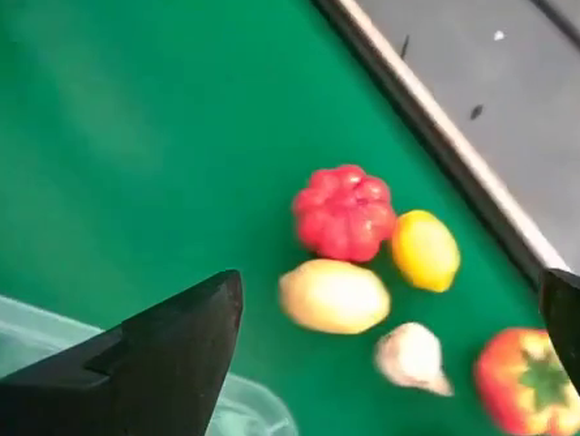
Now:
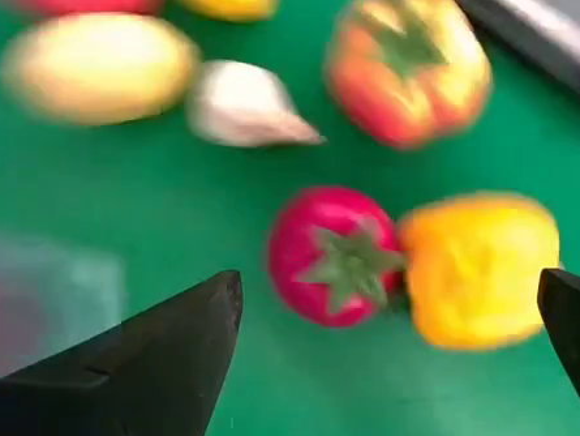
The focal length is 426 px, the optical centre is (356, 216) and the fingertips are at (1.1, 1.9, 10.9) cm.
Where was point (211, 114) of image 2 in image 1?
[393, 361]
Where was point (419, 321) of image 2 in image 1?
out of view
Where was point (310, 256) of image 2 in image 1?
out of view
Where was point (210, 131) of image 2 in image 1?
[385, 370]
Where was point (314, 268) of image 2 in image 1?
out of view
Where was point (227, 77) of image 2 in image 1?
[412, 340]
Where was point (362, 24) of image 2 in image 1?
[520, 350]
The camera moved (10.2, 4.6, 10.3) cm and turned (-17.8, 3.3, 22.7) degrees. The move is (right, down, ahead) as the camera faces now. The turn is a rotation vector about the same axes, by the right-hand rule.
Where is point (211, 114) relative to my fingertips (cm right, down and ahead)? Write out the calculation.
Same point in image 1: (393, 361)
Lens distortion: small
Without the rotation = (393, 361) rotated by (17.8, -3.3, -22.7) degrees = (393, 207)
Disparity in x = 393 - 211 = 182 px
Pixels from centre = 393 - 356 = 37 px
Depth = (focal length * move right - pixels from centre * move ahead) / disparity = (426 * 10.2 - 37 * 10.3) / 182 = (4345.2 - 381.1) / 182 = 3964.1 / 182 = 21.8 cm
Right of the camera = (x - centre x) * depth / focal length = (211 - 356) * 21.8 / 426 = -7.4 cm
Down from the camera = (y - centre y) * depth / focal length = (114 - 216) * 21.8 / 426 = -5.2 cm
From the fingertips = (right, down, depth) - fingertips = (-7.4, -5.2, 21.8) - (1.1, 1.9, 10.9) = (-8.5, -7.1, 10.9) cm
Between the fingers? no
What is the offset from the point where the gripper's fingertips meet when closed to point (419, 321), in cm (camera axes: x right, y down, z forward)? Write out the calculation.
Same point in image 1: out of view, so can't triangulate
Estimated depth ~ 19.8 cm
Right of the camera = (x - centre x) * depth / focal length = (419 - 356) * 19.8 / 426 = 2.9 cm
Down from the camera = (y - centre y) * depth / focal length = (321 - 216) * 19.8 / 426 = 4.9 cm
From the fingertips = (right, down, depth) - fingertips = (2.9, 4.9, 19.8) - (1.1, 1.9, 10.9) = (1.8, 3.0, 8.9) cm
Between the fingers? no
